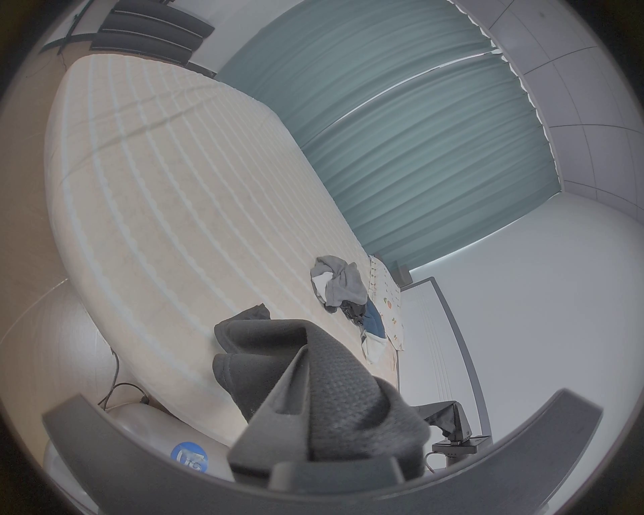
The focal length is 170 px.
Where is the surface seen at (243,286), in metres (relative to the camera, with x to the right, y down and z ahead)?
(-0.179, 0.065, 0.370)

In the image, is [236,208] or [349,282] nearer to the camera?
[236,208]

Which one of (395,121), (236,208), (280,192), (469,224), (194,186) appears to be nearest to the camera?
(194,186)

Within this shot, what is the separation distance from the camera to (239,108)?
690 millimetres

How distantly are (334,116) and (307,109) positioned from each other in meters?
0.282

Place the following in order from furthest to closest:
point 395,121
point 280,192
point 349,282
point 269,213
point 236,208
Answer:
point 395,121, point 280,192, point 349,282, point 269,213, point 236,208

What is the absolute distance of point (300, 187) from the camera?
35.41 inches

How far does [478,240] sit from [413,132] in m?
1.269

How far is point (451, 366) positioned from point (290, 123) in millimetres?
2309

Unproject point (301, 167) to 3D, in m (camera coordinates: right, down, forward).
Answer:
(-0.138, -0.599, 1.068)

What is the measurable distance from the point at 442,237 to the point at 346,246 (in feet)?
3.877

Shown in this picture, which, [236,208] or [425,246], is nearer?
[236,208]

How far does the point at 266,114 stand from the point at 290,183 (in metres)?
0.711

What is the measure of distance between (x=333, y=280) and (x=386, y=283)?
0.734 metres

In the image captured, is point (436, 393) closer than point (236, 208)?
No

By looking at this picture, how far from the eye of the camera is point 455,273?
4.292 feet

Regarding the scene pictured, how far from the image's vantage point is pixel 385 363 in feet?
2.775

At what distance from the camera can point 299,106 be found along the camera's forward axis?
4.462 feet

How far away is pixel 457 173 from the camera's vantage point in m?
1.266

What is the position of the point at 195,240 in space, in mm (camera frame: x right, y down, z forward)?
(-261, -34, 311)

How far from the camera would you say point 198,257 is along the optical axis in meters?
0.303

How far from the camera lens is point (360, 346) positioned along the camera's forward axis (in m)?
0.699

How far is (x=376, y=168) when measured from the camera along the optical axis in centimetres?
146.5
